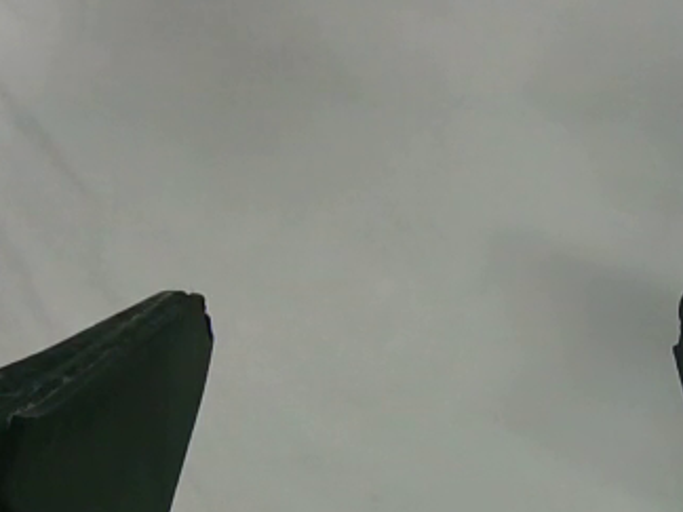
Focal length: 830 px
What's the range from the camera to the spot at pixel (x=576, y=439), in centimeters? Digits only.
24.3

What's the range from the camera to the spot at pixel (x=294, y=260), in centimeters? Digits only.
29.7

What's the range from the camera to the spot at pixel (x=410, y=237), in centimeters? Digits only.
26.3

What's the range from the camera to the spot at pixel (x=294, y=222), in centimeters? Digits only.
29.3

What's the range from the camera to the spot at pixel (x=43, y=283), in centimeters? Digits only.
40.0

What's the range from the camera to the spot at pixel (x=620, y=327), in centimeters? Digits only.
22.5

